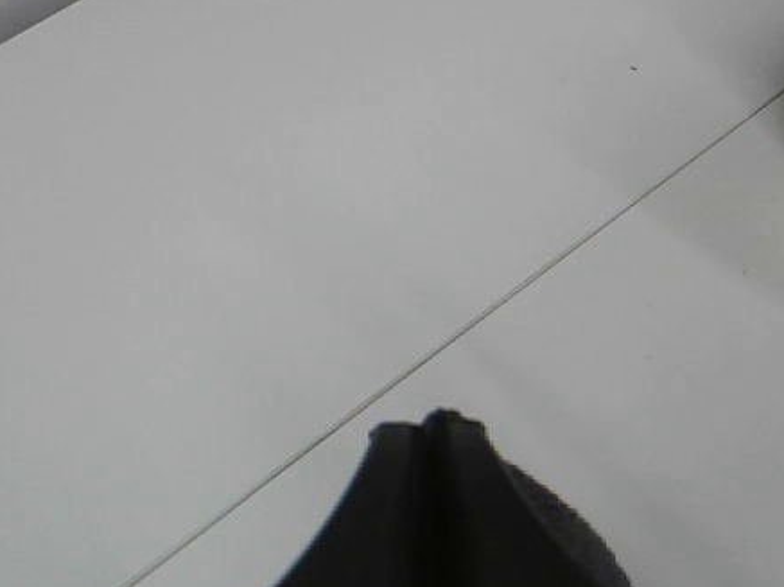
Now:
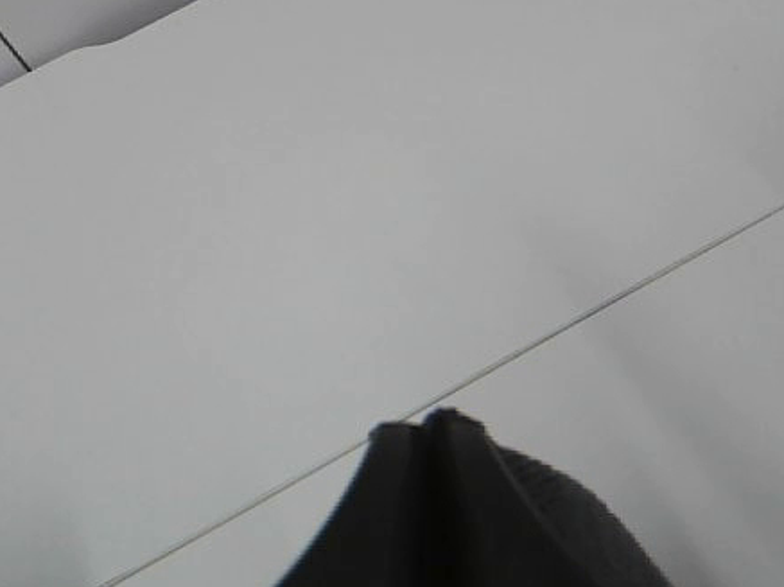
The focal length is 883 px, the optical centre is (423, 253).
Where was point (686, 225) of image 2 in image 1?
[539, 235]
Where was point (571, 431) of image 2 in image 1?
hidden
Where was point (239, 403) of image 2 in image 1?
[86, 485]
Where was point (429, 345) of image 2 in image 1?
[294, 391]
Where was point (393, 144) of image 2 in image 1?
[230, 183]
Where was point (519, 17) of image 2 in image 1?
[346, 43]
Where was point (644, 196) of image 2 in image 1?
[495, 211]
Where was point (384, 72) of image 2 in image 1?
[211, 110]
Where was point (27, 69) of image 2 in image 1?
out of view
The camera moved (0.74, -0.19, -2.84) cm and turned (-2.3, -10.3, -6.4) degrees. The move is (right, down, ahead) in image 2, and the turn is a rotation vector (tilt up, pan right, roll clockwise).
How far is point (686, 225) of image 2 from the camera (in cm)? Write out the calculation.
Match in image 1: (539, 235)
Lens distortion: small
With the camera's turn undone = (539, 235) rotated by (2.3, 10.3, 6.4) degrees = (710, 221)
Shift in x = 710 − 686 = 24 px
Pixels from centre = 710 − 423 = 287 px
Depth = (focal length × move right − pixels from centre × move ahead) ÷ shift = (883 × 0.74 − 287 × (-2.84)) ÷ 24 = (653.42 − (-815.08)) ÷ 24 = 1468.5 ÷ 24 = 61.2 cm
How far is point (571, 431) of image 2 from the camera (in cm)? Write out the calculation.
Match in image 1: hidden, so can't triangulate
Estimated depth ≈ 53.6 cm
